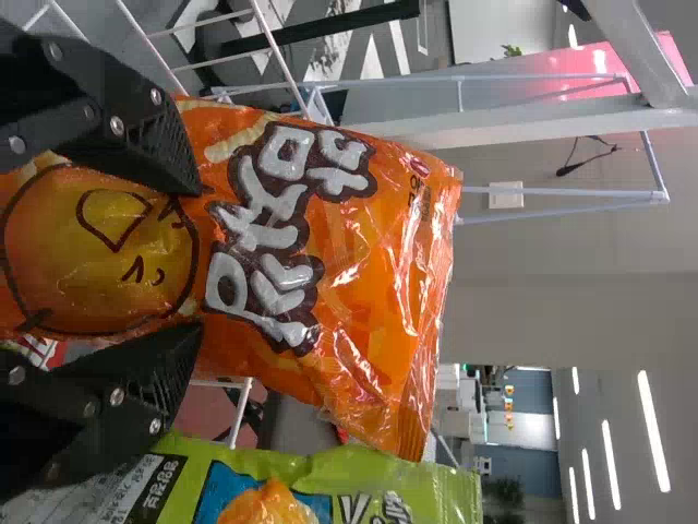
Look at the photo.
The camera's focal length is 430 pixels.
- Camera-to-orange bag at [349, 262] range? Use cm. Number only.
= 16.0
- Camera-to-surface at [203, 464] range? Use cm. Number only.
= 14.1
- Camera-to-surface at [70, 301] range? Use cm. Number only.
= 16.3
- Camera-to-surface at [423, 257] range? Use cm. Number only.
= 17.8
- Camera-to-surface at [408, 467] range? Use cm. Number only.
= 15.9
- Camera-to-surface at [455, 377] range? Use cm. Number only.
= 216.5
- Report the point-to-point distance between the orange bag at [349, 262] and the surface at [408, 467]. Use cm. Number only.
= 8.0
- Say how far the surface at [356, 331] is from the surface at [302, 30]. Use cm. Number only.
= 183.9
